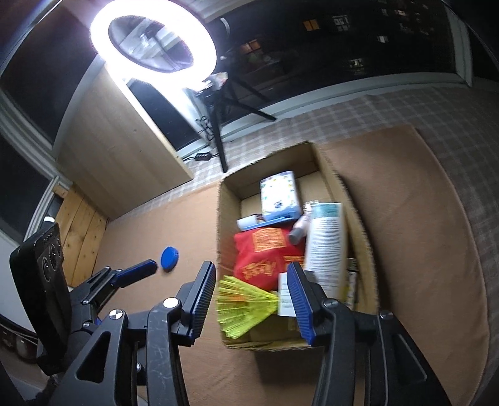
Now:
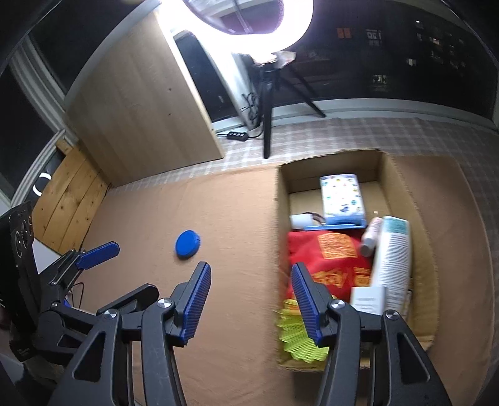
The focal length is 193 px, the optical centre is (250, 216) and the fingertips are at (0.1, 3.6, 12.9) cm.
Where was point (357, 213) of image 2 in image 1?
[291, 206]
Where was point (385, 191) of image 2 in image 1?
[325, 179]
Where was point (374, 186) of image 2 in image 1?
[315, 177]
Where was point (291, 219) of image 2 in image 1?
[237, 223]
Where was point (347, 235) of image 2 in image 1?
[279, 228]
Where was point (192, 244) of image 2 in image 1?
[172, 258]
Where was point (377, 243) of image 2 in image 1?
[307, 230]
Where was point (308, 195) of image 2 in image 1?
[256, 199]
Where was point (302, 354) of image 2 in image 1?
[235, 332]
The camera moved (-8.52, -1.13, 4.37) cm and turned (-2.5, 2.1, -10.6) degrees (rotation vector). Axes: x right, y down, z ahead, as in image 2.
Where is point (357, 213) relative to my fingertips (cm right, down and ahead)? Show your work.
In image 1: (291, 206)
Lens distortion: too large to triangulate
Depth by eye: about 21.2 cm
Right of the camera: about 13.2 cm
Down from the camera: about -0.4 cm
Offset = (right, down, depth) - fingertips = (13.2, -0.4, 21.2) - (0.1, 3.6, 12.9) = (13.1, -4.0, 8.3) cm
Between the fingers? no
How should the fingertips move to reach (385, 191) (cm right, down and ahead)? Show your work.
In image 1: (325, 179)
Lens distortion: too large to triangulate
Depth by eye: about 23.1 cm
Right of the camera: about 19.8 cm
Down from the camera: about -3.7 cm
Offset = (right, down, depth) - fingertips = (19.8, -3.7, 23.1) - (0.1, 3.6, 12.9) = (19.7, -7.3, 10.2) cm
Between the fingers? no
